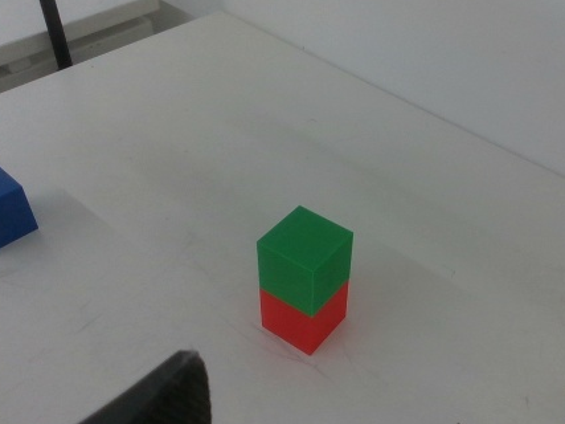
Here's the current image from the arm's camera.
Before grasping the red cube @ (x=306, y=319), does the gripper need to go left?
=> yep
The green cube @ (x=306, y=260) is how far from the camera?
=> 0.415 meters
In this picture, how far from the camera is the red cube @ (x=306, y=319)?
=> 0.450 meters
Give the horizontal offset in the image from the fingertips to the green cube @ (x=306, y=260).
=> 0.046 meters to the left
